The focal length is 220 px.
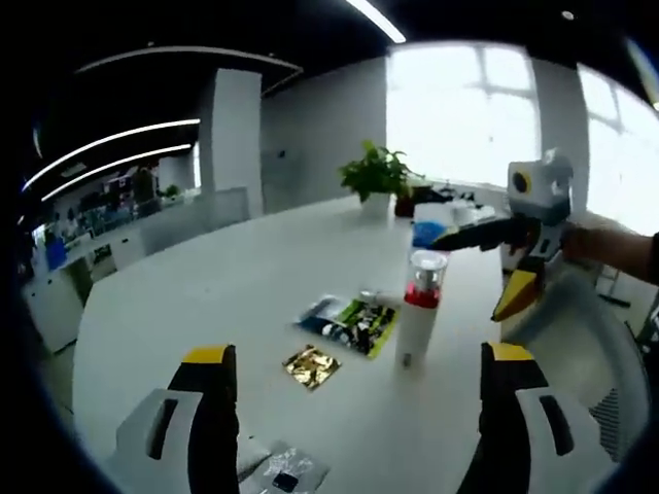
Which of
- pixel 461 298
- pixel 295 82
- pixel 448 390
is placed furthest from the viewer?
pixel 295 82

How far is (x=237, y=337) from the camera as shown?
0.318 meters

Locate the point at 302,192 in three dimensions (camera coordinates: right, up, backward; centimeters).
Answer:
(-69.7, 85.4, -294.5)

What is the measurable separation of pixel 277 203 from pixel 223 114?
166.2 centimetres

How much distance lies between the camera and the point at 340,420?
0.198 meters

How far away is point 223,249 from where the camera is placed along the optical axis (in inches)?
27.15

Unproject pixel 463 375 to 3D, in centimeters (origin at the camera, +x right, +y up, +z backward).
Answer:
(15.7, -17.0, -24.2)

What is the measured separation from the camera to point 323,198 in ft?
9.228

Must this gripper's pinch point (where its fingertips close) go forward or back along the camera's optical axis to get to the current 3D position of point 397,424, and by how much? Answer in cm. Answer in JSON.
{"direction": "forward", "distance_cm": 6.5}

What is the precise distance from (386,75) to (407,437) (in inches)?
109.91

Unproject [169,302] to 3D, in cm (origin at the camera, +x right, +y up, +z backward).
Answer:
(-44.3, -11.8, -38.3)

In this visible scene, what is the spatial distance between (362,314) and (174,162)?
223.56 inches

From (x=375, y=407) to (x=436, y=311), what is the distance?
13.8 cm

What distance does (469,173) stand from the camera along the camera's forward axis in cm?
185.8

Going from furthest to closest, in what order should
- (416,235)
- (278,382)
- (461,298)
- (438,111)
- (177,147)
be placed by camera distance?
(177,147)
(438,111)
(416,235)
(461,298)
(278,382)

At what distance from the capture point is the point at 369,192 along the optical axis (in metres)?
0.957

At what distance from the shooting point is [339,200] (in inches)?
60.87

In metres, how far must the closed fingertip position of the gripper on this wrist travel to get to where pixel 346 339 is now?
0.219

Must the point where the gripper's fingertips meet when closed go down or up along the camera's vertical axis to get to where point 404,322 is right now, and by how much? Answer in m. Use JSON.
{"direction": "down", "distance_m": 0.027}

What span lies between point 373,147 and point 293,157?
2.184 m

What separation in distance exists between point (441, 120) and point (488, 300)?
6.897 feet

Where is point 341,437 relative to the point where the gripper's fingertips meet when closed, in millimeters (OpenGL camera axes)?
(-9, -151, -51)

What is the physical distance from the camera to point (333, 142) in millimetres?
2459

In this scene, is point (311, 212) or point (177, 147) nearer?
point (311, 212)

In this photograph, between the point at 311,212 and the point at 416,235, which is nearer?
the point at 416,235

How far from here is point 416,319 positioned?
0.219 meters

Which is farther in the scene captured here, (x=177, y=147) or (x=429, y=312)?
(x=177, y=147)
